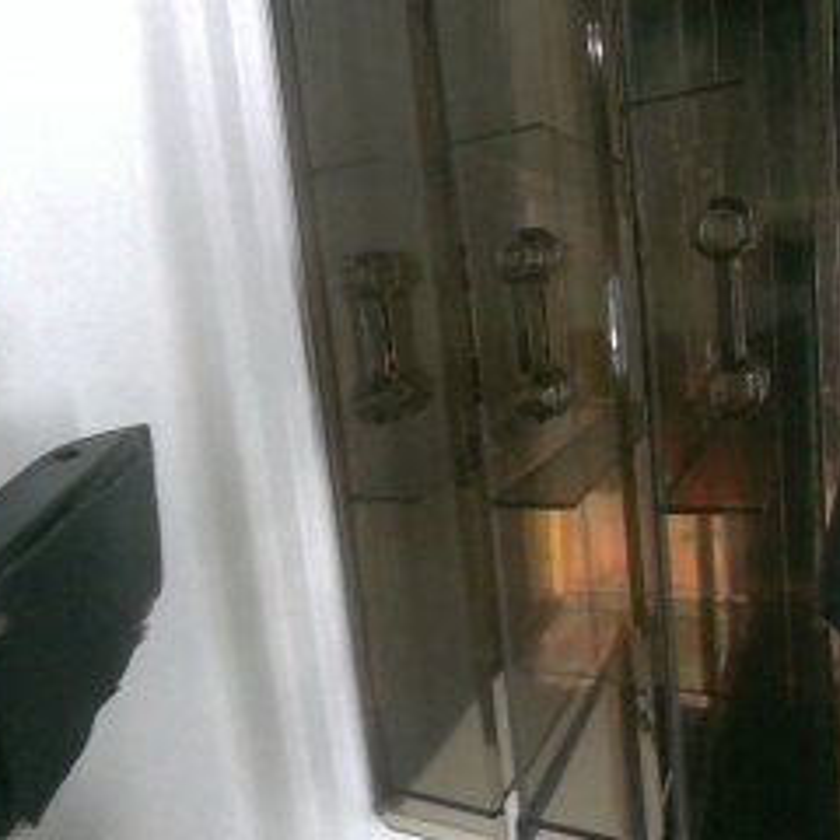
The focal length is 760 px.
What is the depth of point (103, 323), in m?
0.121
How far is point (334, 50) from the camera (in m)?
0.154
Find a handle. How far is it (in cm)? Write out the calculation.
Position in the image: (726, 225)
Edge pixels: (723, 197), (739, 417)
Apparent span = sqrt((739 - 723)**2 + (417 - 197)**2) = 221 px
Real span ~ 3.7 cm
Depth = focal length * real span / apparent span = 760 * 3.7 / 221 = 12.7 cm
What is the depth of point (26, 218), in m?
0.110
